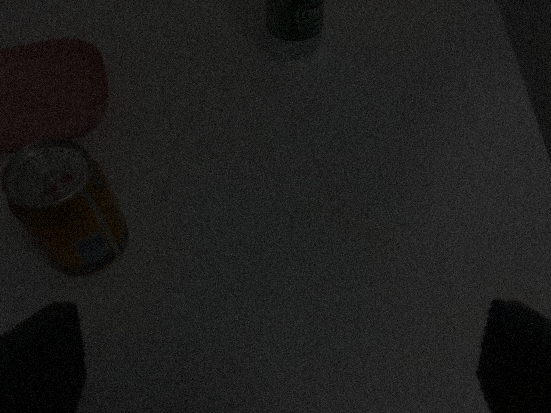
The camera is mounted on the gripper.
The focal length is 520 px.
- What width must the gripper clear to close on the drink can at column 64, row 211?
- 6.1 cm
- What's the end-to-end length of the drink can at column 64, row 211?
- 10.3 cm
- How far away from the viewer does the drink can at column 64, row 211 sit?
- 33.6 cm
